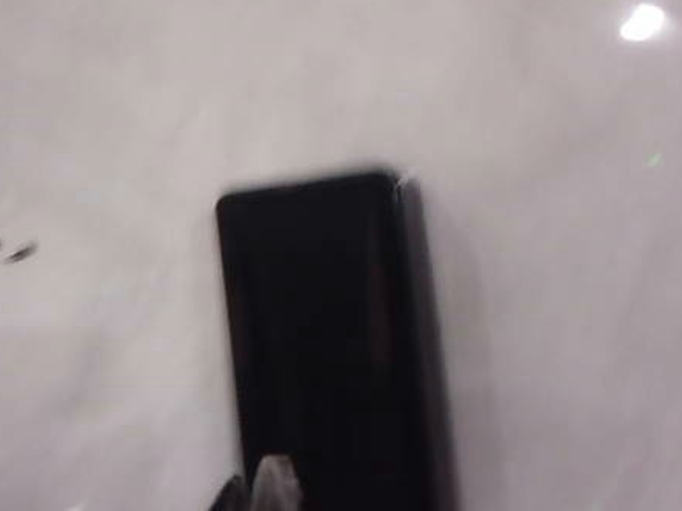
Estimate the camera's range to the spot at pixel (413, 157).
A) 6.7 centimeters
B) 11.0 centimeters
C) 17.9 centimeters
C
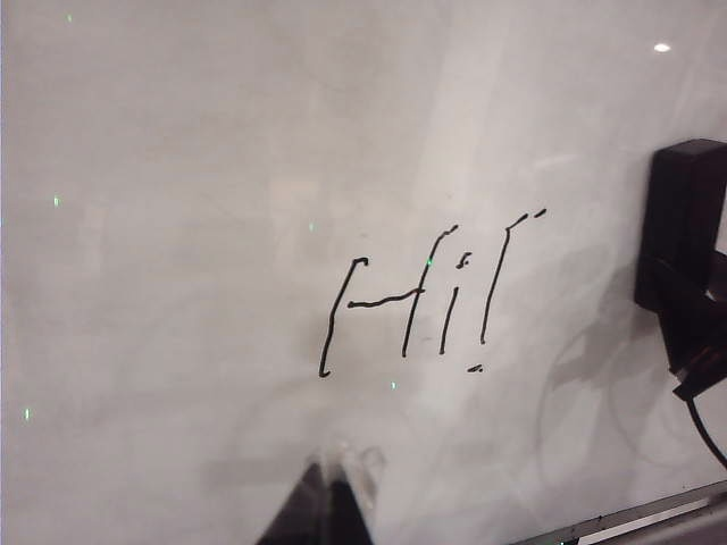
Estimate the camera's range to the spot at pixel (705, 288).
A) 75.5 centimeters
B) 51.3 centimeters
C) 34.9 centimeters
C
